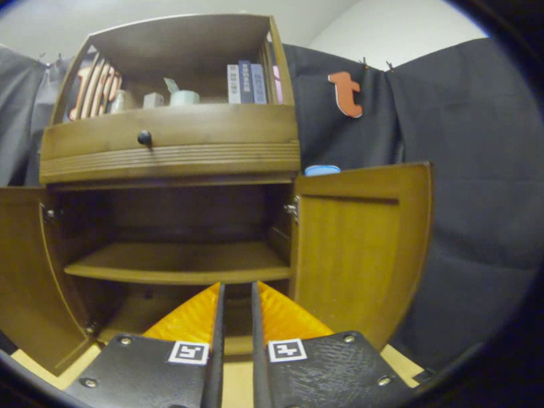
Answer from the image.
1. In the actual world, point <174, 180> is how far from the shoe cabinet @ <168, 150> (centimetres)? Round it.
Approximately 6 cm.
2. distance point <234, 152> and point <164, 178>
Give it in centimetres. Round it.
Approximately 13 cm.
